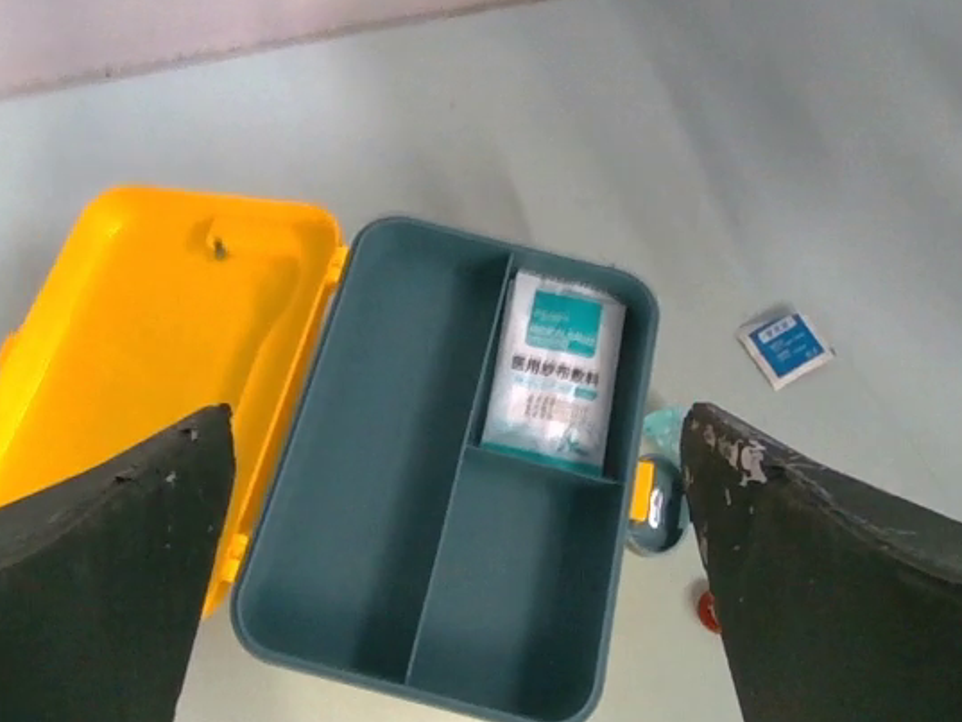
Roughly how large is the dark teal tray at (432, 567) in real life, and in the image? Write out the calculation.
Physical span ≈ 21.5 cm
Opposite edges: (403, 695), (519, 248)
Span in pixels = √((519 - 403)² + (695 - 248)²) = 462 px
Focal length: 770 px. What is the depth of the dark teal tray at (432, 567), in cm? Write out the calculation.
Depth = focal length × physical span / span in pixels = 770 × 21.5 / 462 = 35.8 cm
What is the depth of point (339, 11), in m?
0.589
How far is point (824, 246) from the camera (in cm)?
56.2
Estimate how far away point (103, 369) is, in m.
0.407
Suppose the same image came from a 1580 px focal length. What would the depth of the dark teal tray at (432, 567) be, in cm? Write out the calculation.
Depth = focal length × physical span / span in pixels = 1580 × 21.5 / 462 = 73.5 cm
